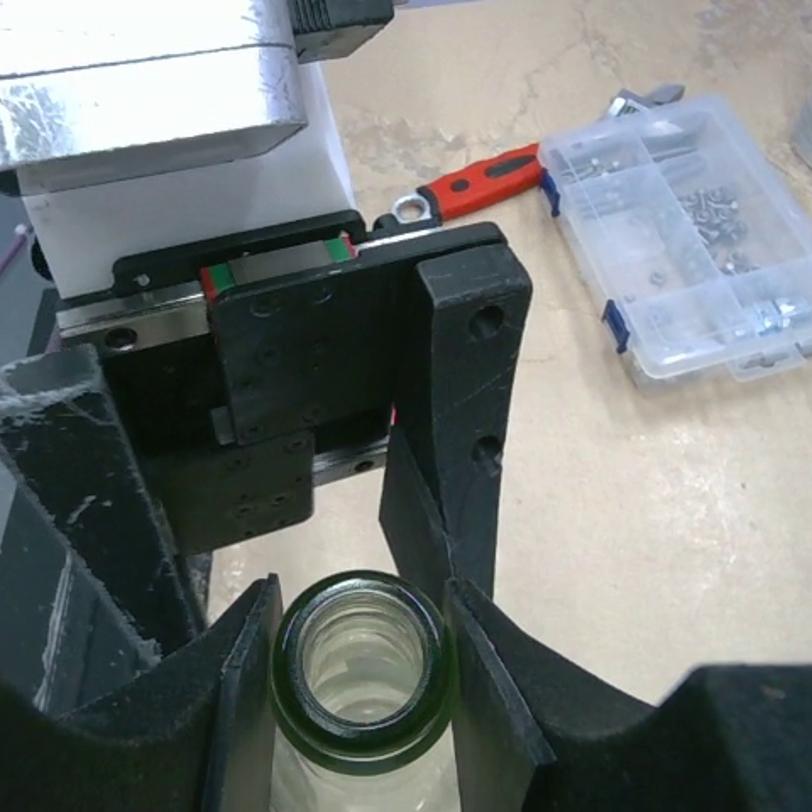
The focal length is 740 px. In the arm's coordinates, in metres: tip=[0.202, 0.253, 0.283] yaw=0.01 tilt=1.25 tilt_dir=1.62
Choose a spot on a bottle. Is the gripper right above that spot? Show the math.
Bottle: at (361, 658)
Where the gripper would land: (425, 739)
Offset right in the image ≈ 0.001 m
Offset up in the image ≈ -0.016 m (measured parallel to the ground, though from here the point appears above the landing spot)
Image right, in the arm's axes = (cos(yaw), sin(yaw)) = (cos(0.01), sin(0.01)) = (1.000, 0.010)
Image up, in the arm's axes = (-sin(yaw), cos(yaw)) = (-0.010, 1.000)
Move = offset right * image right + offset up * image up = 0.001 * (1.000, 0.010) + (-0.016) * (-0.010, 1.000) = (0.001, -0.016) m
Goal = tip + move = (0.202, 0.253) + (0.001, -0.016) = (0.203, 0.237) m
Length of the move = sqrt(0.001^2 + (-0.016)^2) = 0.016 m
Lined up (within 0.02 m)? 0.016 < 0.02, so yes
